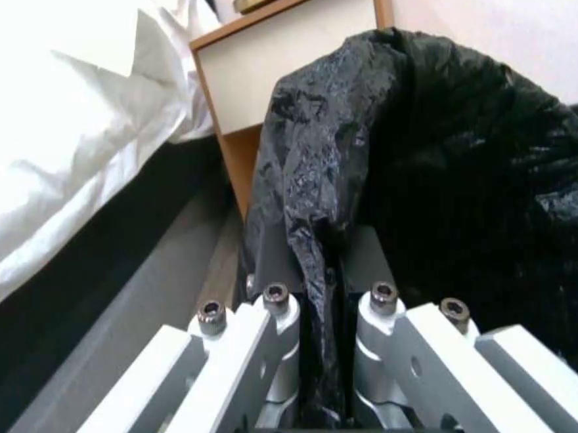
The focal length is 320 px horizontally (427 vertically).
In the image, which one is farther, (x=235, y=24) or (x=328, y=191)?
(x=235, y=24)

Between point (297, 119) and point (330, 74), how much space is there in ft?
0.06

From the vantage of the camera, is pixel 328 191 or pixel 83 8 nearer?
pixel 328 191

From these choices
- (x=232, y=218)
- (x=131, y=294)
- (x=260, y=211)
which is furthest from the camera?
(x=232, y=218)

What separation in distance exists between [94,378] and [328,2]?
0.60m

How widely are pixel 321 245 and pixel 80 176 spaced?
0.46 m

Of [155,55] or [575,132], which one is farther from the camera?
[155,55]

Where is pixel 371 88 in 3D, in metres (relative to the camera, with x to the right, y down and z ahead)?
(0.031, -0.037, 0.122)

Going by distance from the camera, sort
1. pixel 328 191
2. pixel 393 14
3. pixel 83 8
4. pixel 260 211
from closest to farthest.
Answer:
pixel 328 191
pixel 260 211
pixel 83 8
pixel 393 14

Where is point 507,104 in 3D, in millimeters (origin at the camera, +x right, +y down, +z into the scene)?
(126, -48, 186)

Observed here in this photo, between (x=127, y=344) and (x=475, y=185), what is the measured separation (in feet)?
1.88

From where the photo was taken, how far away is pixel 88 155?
0.46m

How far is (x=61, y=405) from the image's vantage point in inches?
17.56

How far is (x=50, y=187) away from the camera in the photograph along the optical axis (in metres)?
0.41

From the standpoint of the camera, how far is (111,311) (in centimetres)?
54.6

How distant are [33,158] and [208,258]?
506mm

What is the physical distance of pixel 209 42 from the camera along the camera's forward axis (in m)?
0.65

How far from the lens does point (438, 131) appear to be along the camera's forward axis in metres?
0.18

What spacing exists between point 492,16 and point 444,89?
801 mm

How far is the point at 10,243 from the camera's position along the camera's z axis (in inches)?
14.58

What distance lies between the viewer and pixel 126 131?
51.7 centimetres

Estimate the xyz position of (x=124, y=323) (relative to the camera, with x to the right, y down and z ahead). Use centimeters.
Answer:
(-29.3, 14.3, 56.5)

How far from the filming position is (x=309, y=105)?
4.95 inches
